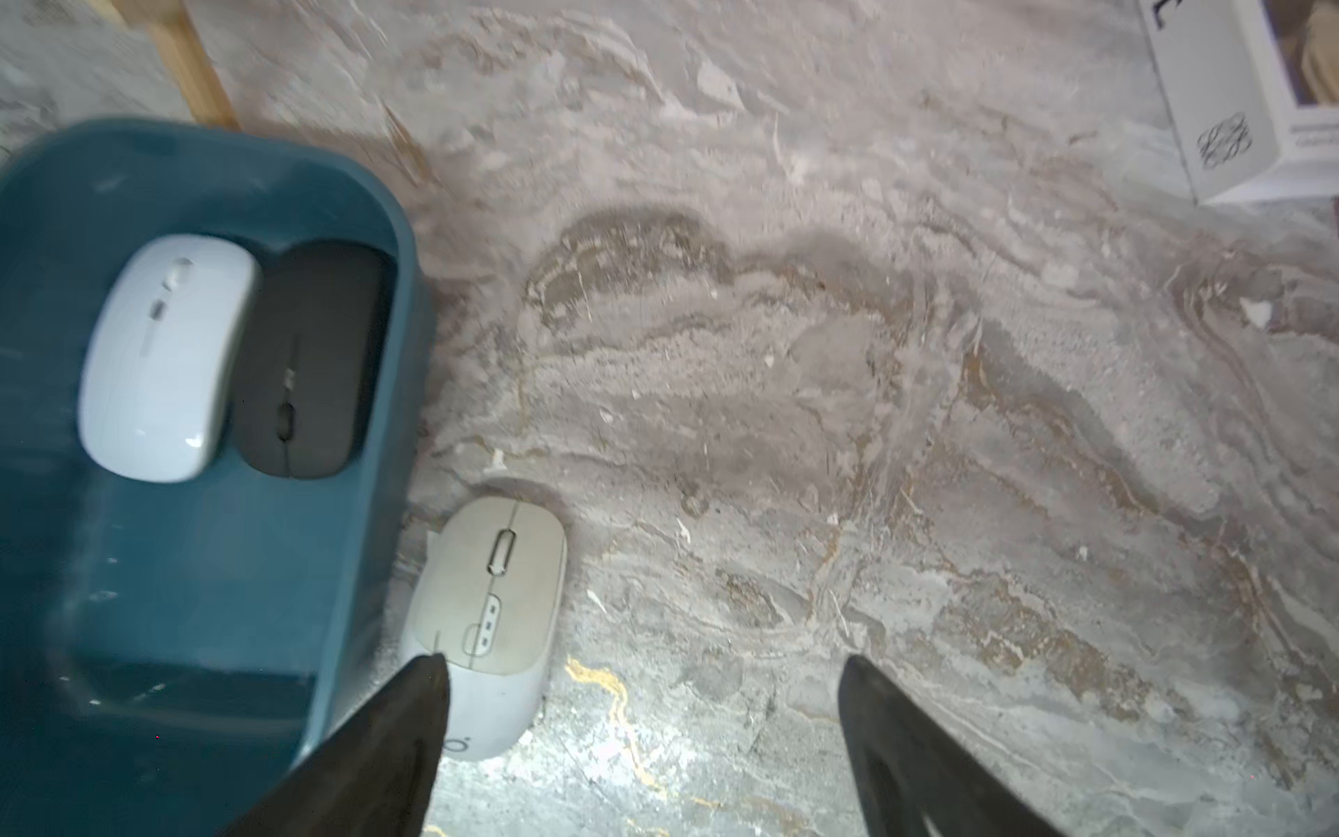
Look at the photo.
In reality, the white mouse seen at (490,582) is 61 millimeters wide.
The straight-line distance between the black mouse seen at (309,353) and the white mouse seen at (490,582) is 131 millimeters.
